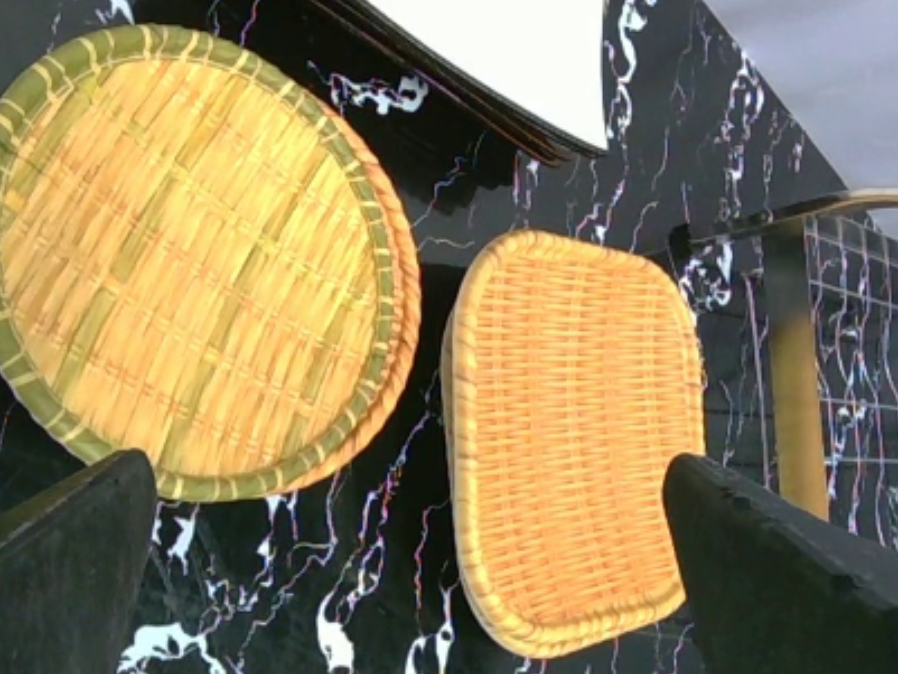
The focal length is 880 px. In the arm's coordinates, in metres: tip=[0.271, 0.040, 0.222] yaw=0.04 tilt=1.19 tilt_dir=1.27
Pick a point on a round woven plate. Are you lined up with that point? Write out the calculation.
Round woven plate: pixel (186, 245)
Spot straight below the gripper: (40, 494)
Error right in the picture ≈ 0.039 m
Error up in the picture ≈ 0.096 m
Picture right, in the arm's axes = (cos(yaw), sin(yaw)) = (cos(0.04), sin(0.04)) = (0.999, 0.040)
Picture up, in the arm's axes = (-sin(yaw), cos(yaw)) = (-0.040, 0.999)
Move = error right × picture right + error up × picture up = 0.039 × (0.999, 0.040) + 0.096 × (-0.040, 0.999) = (0.035, 0.097) m
New position = tip + move = (0.271, 0.040) + (0.035, 0.097) = (0.306, 0.137) m
Distance to move = √(0.035² + 0.097²) = 0.103 m
Lined up (within 0.02 m)? 0.103 ≥ 0.02, so no
